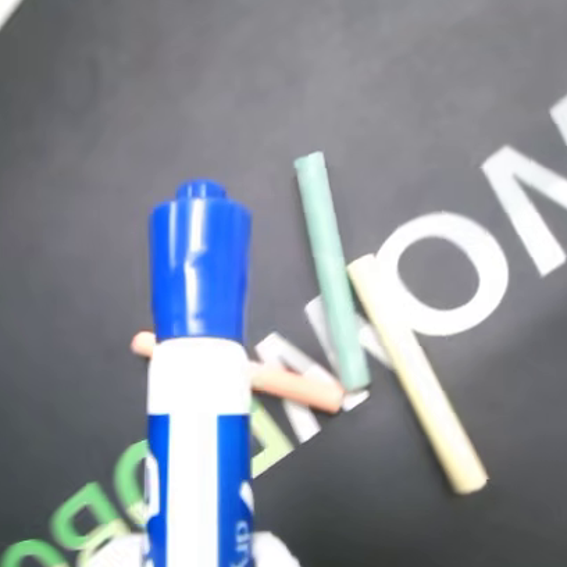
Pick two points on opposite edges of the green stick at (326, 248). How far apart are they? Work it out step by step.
True size ≈ 8.0 cm
Opposite edges: (307, 155), (356, 390)
Size in the image = sqrt((356 - 307)^2 + (390 - 155)^2) = 240 px
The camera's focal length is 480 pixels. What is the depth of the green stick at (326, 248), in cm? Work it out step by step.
Distance = focal length * true size / size in the image = 480 * 8.0 / 240 = 16.0 cm
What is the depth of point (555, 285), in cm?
14.7
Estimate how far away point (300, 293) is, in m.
0.173
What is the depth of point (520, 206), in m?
0.149
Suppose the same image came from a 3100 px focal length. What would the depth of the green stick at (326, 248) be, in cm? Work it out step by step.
Distance = focal length * true size / size in the image = 3100 * 8.0 / 240 = 103.3 cm
